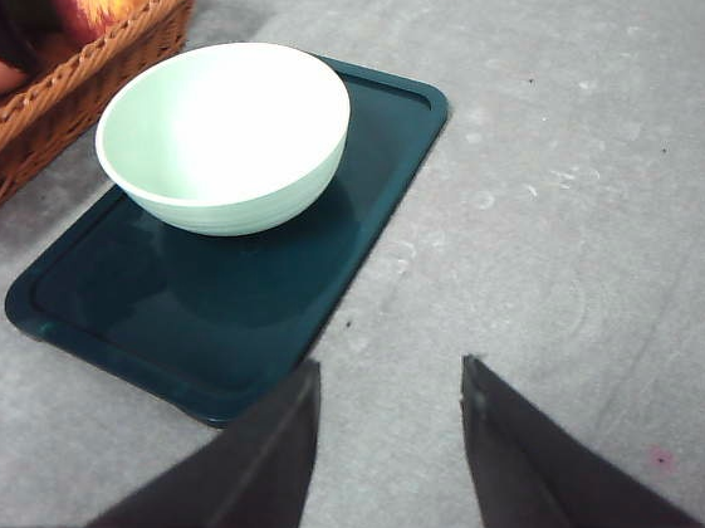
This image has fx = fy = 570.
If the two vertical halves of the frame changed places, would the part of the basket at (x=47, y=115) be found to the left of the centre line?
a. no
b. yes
a

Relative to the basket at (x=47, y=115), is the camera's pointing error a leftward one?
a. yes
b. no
b

